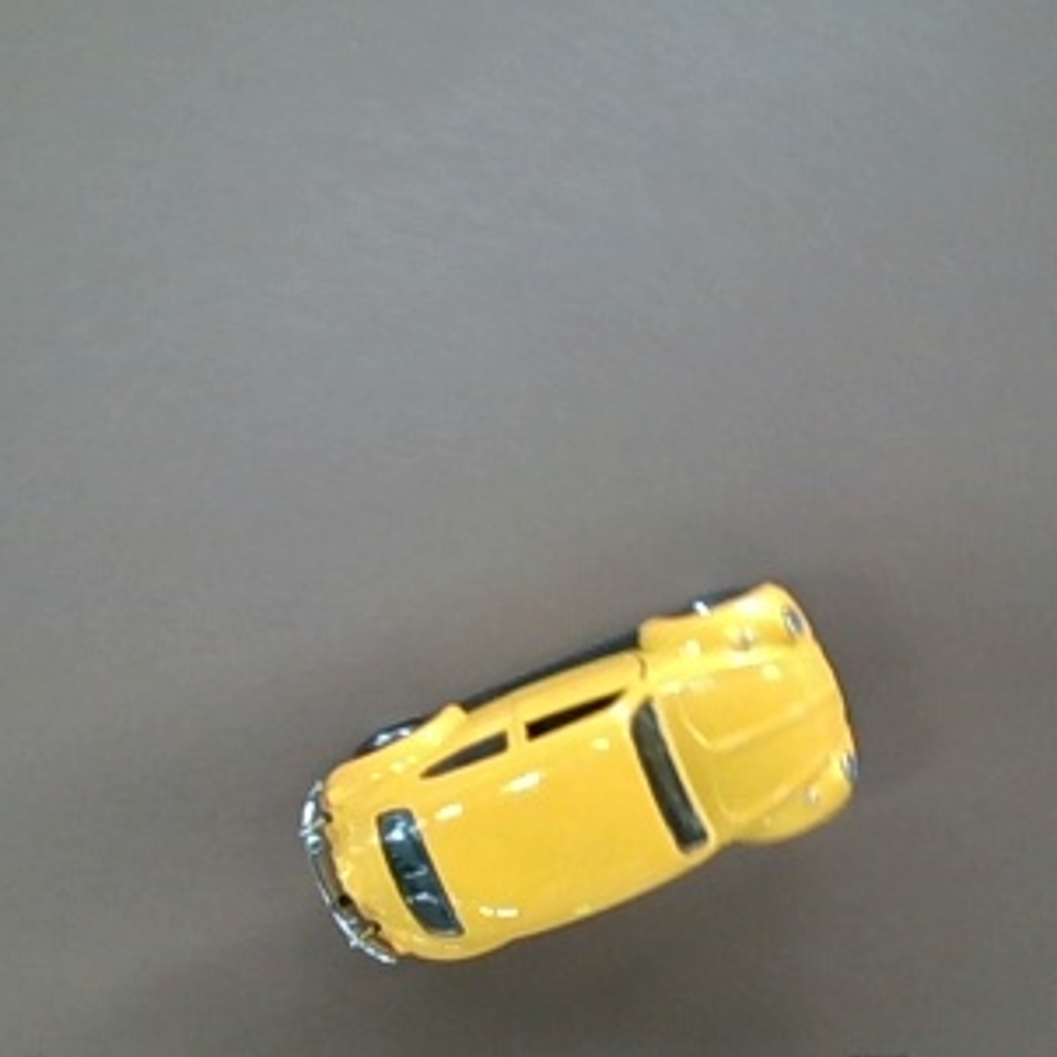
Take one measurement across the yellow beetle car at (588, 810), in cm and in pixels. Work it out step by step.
Actual size ≈ 4.6 cm
Edge pixels: (536, 673), (624, 902)
Size in pixels = √((624 − 536)² + (902 − 673)²) = 245 px
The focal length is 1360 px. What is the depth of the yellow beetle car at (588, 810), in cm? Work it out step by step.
Distance from the camera = focal length × actual size ÷ size in pixels = 1360 × 4.6 ÷ 245 = 25.5 cm
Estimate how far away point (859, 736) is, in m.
0.278
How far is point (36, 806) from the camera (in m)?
0.281
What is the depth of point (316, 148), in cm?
26.4
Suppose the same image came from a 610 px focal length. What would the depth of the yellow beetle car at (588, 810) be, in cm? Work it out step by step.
Distance from the camera = focal length × actual size ÷ size in pixels = 610 × 4.6 ÷ 245 = 11.5 cm
